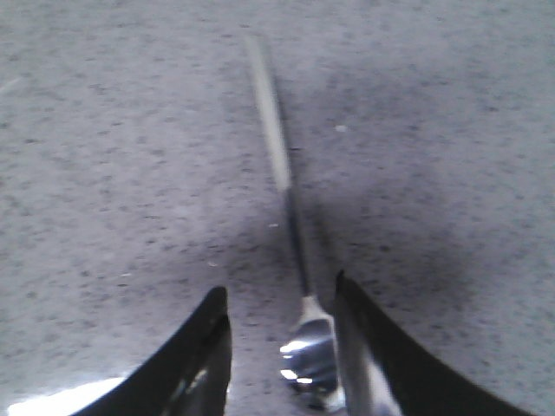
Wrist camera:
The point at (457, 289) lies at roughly 0.204 m from the camera.
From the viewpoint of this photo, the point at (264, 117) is 0.212 m away.
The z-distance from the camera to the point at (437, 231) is 0.208 m.
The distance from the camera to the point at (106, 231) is 0.201 m.
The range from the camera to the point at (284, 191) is 0.207 m.
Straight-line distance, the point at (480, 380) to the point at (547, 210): 0.088 m.
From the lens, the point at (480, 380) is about 0.199 m away.
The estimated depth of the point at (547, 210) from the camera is 0.211 m.
